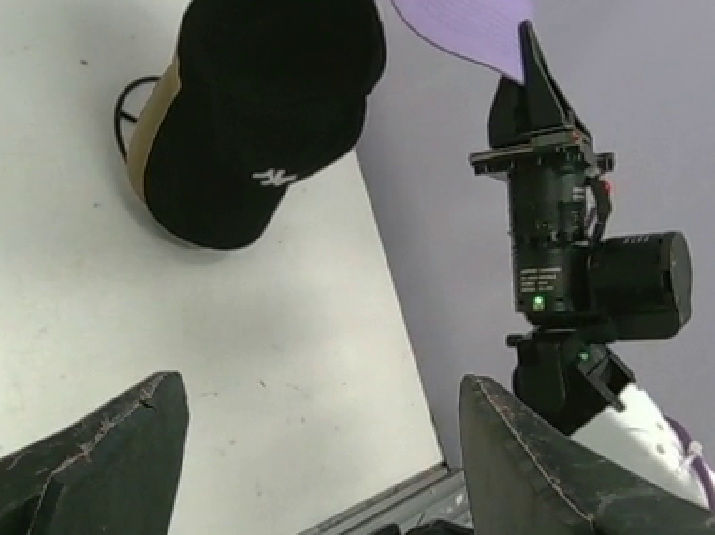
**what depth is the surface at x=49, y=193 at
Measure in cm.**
61.6

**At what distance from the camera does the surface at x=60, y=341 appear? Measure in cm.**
58.4

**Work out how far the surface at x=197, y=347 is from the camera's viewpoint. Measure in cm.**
68.8

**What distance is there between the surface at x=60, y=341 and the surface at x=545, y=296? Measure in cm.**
37.9

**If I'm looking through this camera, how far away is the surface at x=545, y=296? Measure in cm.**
52.2

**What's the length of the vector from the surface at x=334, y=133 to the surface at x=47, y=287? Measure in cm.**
26.4

